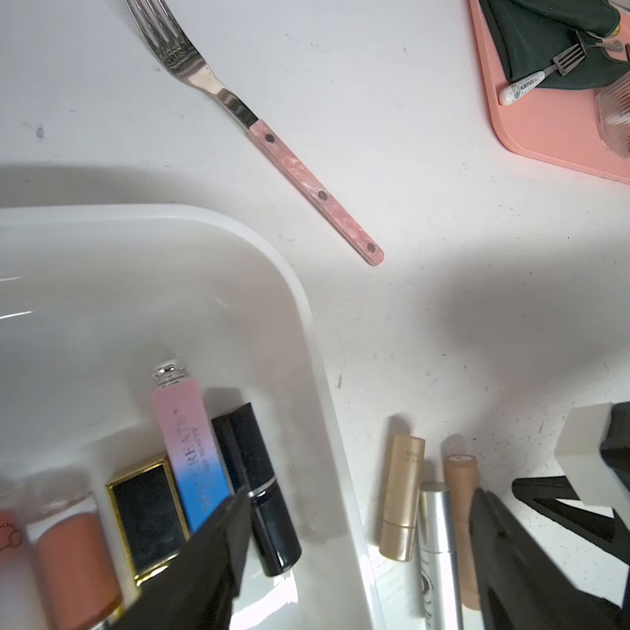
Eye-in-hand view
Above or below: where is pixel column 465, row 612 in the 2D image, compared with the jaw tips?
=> Below
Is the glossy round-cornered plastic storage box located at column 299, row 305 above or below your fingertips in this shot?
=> Above
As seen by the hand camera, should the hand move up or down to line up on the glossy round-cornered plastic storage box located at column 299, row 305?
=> Up
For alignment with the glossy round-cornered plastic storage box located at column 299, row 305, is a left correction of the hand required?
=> Yes
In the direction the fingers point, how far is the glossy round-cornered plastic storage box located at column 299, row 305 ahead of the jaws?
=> Around 73 millimeters
